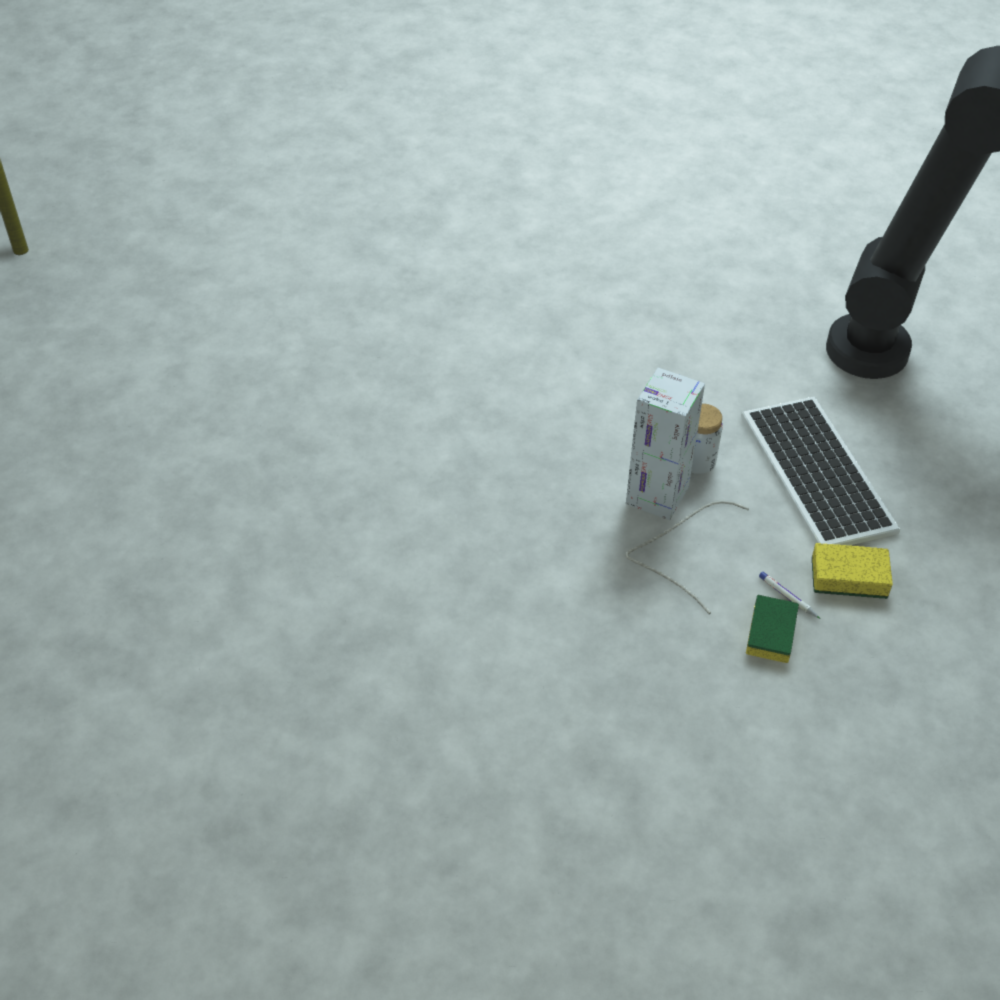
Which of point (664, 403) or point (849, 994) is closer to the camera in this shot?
point (849, 994)

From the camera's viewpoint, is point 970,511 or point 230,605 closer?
point 230,605

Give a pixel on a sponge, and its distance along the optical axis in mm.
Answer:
(772, 628), 1929 mm

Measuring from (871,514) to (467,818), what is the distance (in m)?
0.79

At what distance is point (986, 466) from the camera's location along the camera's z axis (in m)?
2.17

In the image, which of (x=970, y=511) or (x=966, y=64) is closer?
(x=966, y=64)

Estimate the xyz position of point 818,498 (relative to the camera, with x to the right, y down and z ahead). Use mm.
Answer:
(488, -2, 2104)

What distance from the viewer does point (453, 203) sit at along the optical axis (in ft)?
8.63

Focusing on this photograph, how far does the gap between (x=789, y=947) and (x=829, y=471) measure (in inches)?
30.83

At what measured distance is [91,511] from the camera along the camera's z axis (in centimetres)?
210.1

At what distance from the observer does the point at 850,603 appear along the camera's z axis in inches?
78.37

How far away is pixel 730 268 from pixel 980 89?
0.67 m

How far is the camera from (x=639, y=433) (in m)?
2.00

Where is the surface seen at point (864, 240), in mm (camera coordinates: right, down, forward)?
(680, -484, 2560)

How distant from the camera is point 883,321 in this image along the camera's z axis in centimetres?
222.3

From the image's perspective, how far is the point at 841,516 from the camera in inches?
82.04

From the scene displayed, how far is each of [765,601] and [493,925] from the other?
2.014ft

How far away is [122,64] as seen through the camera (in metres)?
2.96
